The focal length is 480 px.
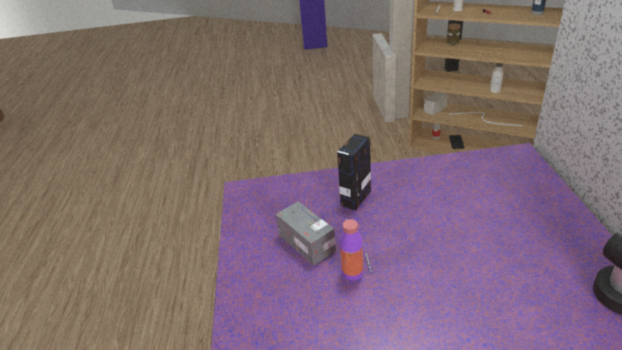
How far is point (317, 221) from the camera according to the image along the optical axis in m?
1.09

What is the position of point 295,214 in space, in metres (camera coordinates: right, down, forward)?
(-0.036, 0.093, 1.113)

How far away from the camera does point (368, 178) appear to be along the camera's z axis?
123.5cm

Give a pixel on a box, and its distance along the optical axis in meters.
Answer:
[306,232], 1.060 meters

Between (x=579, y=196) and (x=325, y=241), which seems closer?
(x=325, y=241)

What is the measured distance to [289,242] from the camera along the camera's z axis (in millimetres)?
1133

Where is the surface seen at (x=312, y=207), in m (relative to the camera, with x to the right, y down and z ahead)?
(0.005, 0.086, 1.238)

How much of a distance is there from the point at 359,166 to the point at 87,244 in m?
1.75

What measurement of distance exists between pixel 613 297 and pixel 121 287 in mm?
1870

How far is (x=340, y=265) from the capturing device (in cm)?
106.8

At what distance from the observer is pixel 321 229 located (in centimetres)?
106.5

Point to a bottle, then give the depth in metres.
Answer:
(351,251), 0.979 metres

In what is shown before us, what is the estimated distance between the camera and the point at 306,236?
105.1 cm

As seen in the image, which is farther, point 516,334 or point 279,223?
point 279,223

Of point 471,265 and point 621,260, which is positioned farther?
point 471,265

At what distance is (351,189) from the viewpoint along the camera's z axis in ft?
3.87

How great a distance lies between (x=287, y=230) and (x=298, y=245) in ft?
0.14

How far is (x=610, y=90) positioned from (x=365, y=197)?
1.981ft

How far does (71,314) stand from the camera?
2005mm
